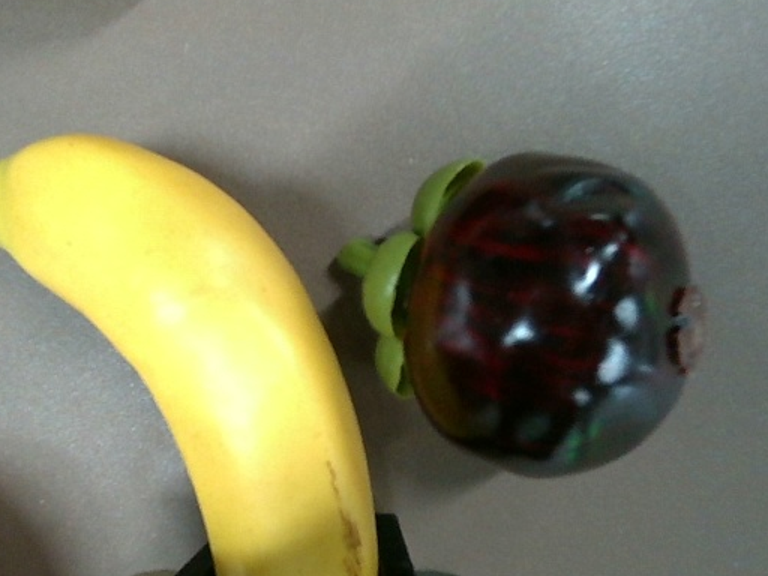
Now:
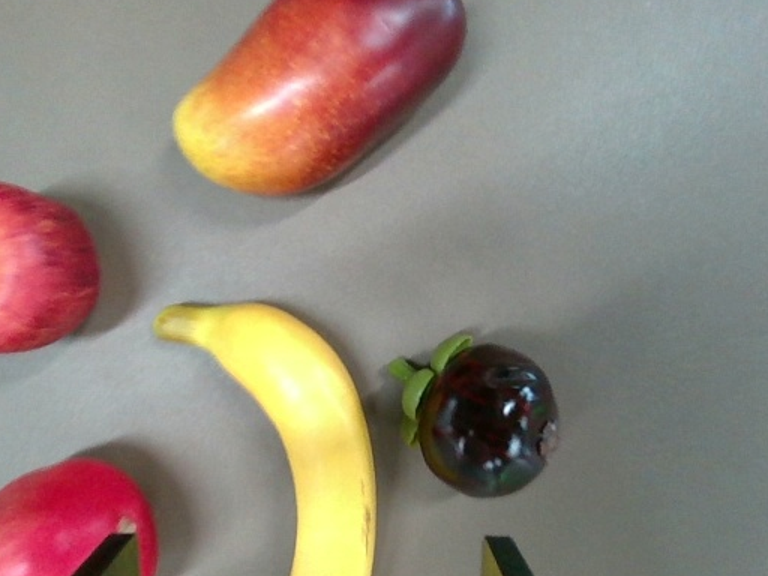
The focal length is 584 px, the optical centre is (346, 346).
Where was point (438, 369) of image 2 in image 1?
[426, 225]
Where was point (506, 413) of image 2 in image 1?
[591, 276]
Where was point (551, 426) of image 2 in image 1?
[692, 300]
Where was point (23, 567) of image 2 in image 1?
out of view
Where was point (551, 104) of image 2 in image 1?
out of view
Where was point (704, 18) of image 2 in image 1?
out of view
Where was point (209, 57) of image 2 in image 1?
out of view
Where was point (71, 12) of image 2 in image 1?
out of view
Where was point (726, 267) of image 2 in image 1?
out of view
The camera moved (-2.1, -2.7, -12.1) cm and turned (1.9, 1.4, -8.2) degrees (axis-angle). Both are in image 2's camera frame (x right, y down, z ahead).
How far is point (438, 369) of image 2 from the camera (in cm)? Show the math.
In image 1: (426, 225)
Lens distortion: small
Corrected for the turn = (426, 225) rotated by (-1.9, -1.4, 8.2) degrees = (426, 257)
Disparity in y = 257 - 369 = -112 px
Pixels from centre = 257 - 346 = -89 px
Depth = (focal length · move down - pixels from centre · move ahead) / disparity = (584 · (-2.7) - (-89) · (-12.1)) / (-112) = (-1576.8 - 1076.9) / (-112) = -2653.7 / (-112) = 23.7 cm
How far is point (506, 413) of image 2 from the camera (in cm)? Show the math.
In image 1: (591, 276)
Lens distortion: small
Corrected for the turn = (591, 276) rotated by (-1.9, -1.4, 8.2) degrees = (580, 330)
Disparity in y = 330 - 413 = -83 px
Pixels from centre = 330 - 346 = -16 px
Depth = (focal length · move down - pixels from centre · move ahead) / disparity = (584 · (-2.7) - (-16) · (-12.1)) / (-83) = (-1576.8 - 193.6) / (-83) = -1770.4 / (-83) = 21.3 cm
